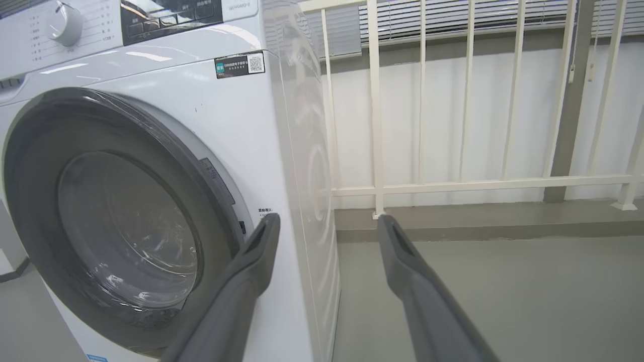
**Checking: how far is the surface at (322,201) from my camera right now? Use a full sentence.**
The distance between the lens and the surface at (322,201) is 586 mm.

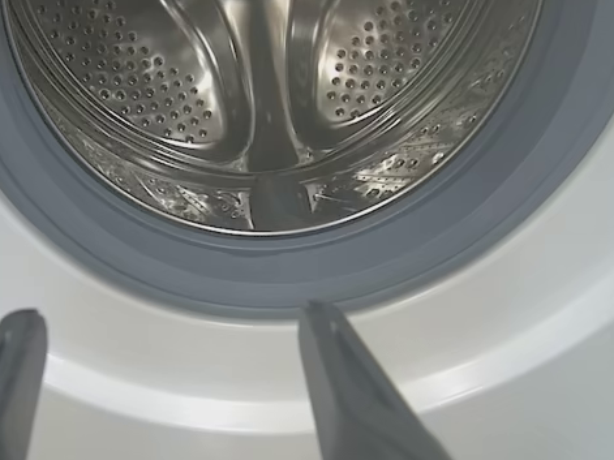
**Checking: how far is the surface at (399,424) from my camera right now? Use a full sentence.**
The distance between the lens and the surface at (399,424) is 91 mm.

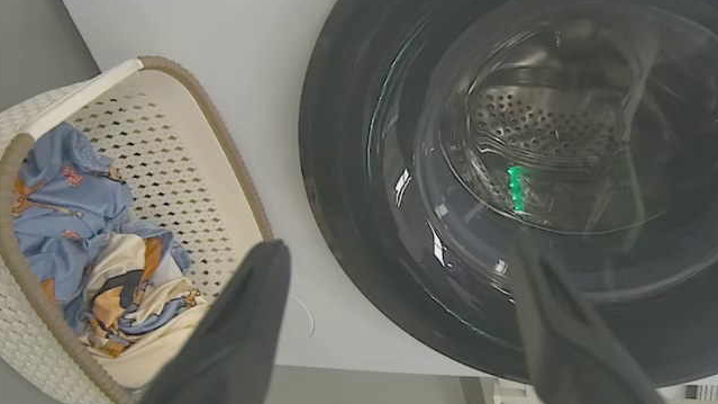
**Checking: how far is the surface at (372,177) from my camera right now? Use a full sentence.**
The distance between the lens and the surface at (372,177) is 486 mm.

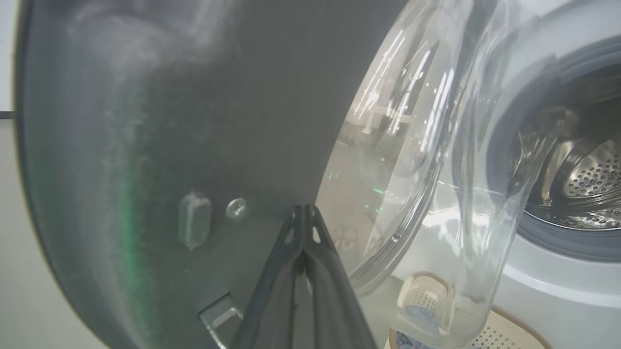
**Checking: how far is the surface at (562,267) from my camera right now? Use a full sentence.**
The distance between the lens and the surface at (562,267) is 391 mm.

